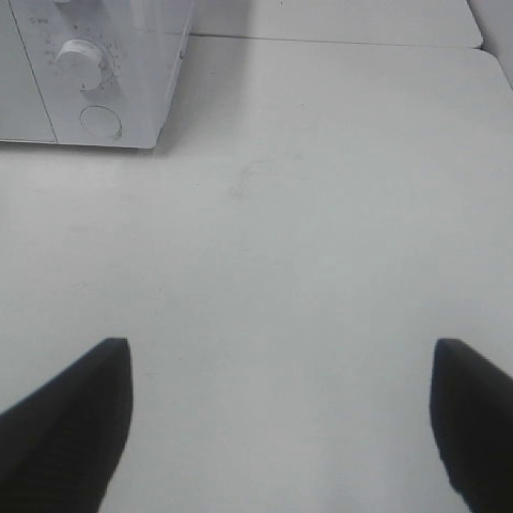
The gripper-frame move from the fingertips to the round button at (83, 63) is 6 in to the left, 2 in up and 14 in forward.
Taken left-right from the claw, the microwave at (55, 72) is located 7 in to the left.
The distance between the lens and the microwave is 18 in.
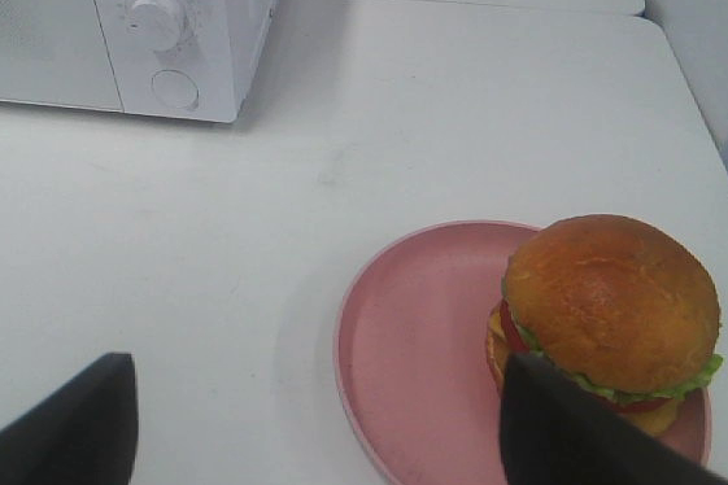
Taken left-right from the claw, the microwave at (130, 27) is located 5 in to the left.
The distance between the lens and the pink plate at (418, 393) is 15 in.
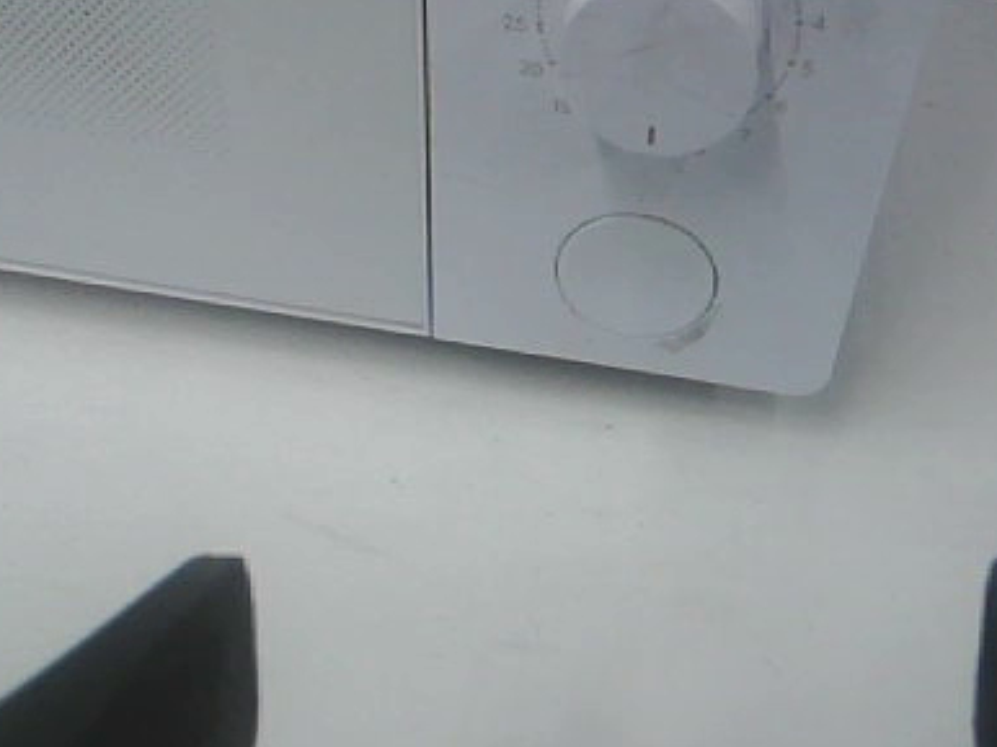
Taken left-right from the claw, the microwave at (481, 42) is located 1 in to the left.
The distance between the lens and the microwave is 10 in.
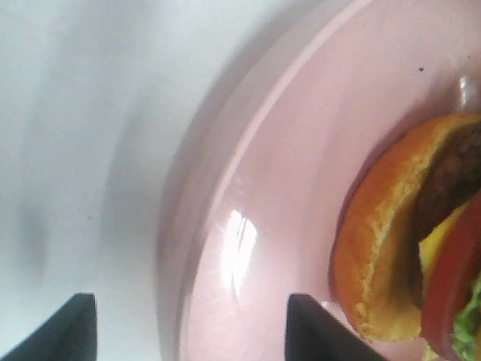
Taken left-right from the claw, the pink plate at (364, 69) is located 3 in to the right.
The distance between the lens and the burger is 7 in.
